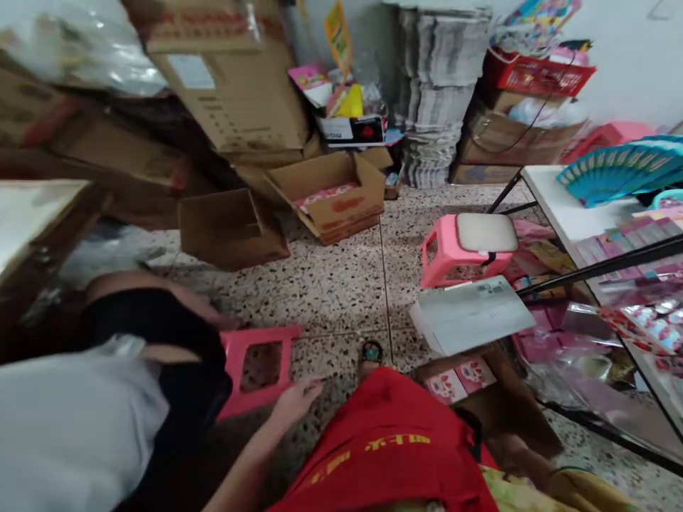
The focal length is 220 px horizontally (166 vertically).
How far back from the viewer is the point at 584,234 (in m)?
0.50

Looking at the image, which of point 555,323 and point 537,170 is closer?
point 537,170

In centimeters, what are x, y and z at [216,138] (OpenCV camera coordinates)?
(-45.0, -59.9, 105.0)

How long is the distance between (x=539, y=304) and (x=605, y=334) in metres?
0.33

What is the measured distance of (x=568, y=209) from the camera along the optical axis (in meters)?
0.56

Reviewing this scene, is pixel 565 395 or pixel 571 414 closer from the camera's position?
pixel 571 414

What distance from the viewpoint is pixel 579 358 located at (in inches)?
30.15

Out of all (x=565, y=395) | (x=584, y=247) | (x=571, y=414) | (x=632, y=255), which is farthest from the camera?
(x=565, y=395)

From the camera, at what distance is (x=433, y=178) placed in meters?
1.37

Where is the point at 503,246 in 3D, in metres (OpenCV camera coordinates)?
(0.602, -0.050, 0.709)

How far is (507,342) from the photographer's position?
0.90 metres

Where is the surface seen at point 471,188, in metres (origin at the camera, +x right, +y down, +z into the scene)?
(0.870, -0.618, 1.342)

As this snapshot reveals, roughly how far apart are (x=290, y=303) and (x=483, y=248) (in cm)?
100.6

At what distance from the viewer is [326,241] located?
1.37 m

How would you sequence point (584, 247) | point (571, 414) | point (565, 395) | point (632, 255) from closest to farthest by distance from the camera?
point (632, 255) < point (584, 247) < point (571, 414) < point (565, 395)

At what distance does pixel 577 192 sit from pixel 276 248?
142.6 centimetres

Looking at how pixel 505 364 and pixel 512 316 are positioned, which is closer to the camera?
pixel 512 316

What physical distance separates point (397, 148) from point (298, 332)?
5.077 ft

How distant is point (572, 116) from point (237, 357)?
186.4 centimetres

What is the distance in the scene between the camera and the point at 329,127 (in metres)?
1.08

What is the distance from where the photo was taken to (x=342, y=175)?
4.025 ft

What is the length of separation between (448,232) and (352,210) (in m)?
0.51

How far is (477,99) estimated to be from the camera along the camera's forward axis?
36.58 inches
